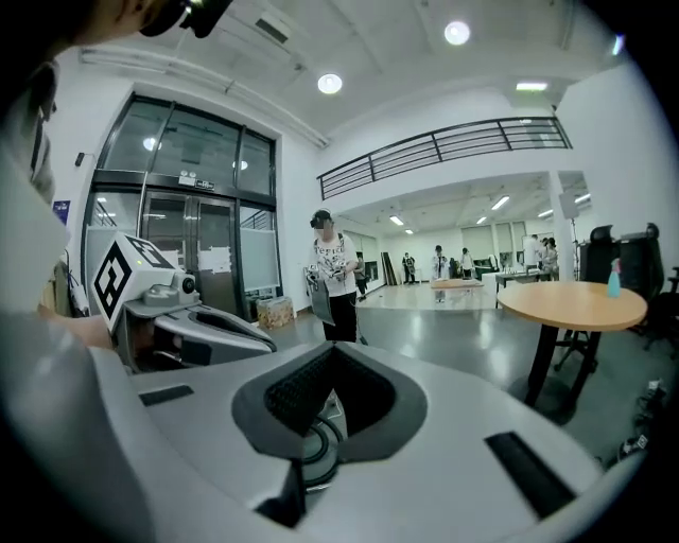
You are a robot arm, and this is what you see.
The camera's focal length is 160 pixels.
the camera and the spot at pixel (226, 211) more than 500 cm apart? Write 1 for yes and 0 for no.
0
How far is the spot at pixel (348, 242) to the spot at pixel (357, 169)? I need it in centimetres.
About 310 cm
Figure out whether the spot at pixel (357, 169) or the spot at pixel (428, 195) is nearer the camera.
The spot at pixel (428, 195)
Guess how far the spot at pixel (387, 187) is from the lens. I need it in centimetres.
About 320 cm
Compute the depth of the spot at pixel (393, 189) in camera coordinates. I need it in centimetres.
About 313 cm
What's the camera depth reading for the spot at pixel (302, 172)? I need it in centimetres.
About 392 cm
Is the separation between the spot at pixel (348, 242) and the camera under 240 cm? Write 1 for yes and 0 for no.
1
Please estimate how far the spot at pixel (387, 187) lies from the spot at pixel (393, 189). I need it in centimetres.
About 14 cm
